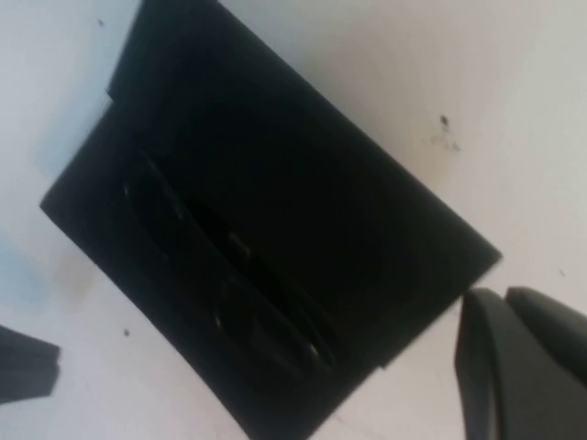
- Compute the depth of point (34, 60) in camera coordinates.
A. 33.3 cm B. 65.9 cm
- A. 33.3 cm
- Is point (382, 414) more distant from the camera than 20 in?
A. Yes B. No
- B. No
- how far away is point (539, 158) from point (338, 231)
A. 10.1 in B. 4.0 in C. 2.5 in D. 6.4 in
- B. 4.0 in
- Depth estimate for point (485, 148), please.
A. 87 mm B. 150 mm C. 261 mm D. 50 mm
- C. 261 mm
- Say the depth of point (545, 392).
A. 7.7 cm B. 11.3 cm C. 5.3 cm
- A. 7.7 cm
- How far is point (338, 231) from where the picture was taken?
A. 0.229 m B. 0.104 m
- A. 0.229 m
